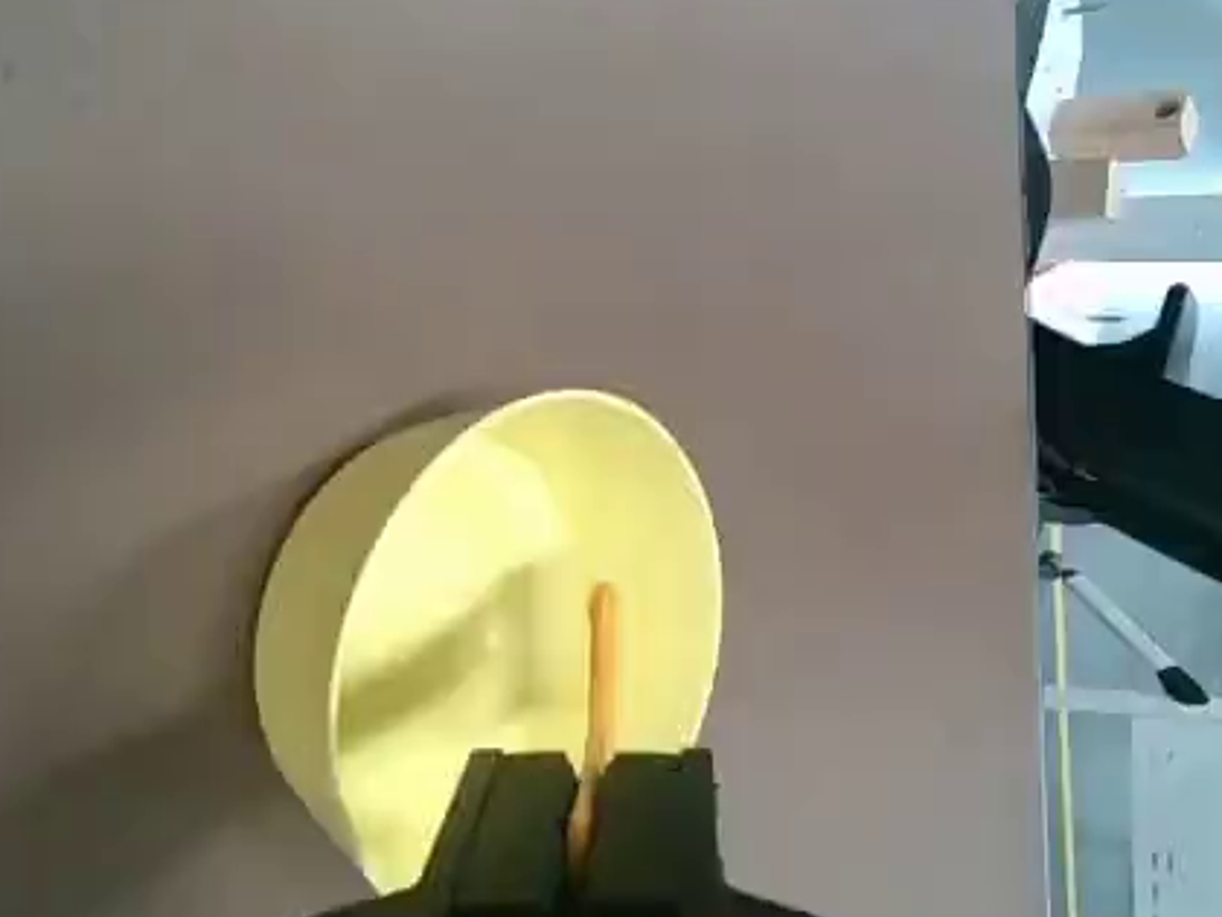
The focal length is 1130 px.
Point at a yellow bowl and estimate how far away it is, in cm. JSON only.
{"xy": [426, 627], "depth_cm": 26.7}
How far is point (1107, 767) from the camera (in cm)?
265.7
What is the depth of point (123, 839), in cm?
21.6
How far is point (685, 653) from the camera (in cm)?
28.8
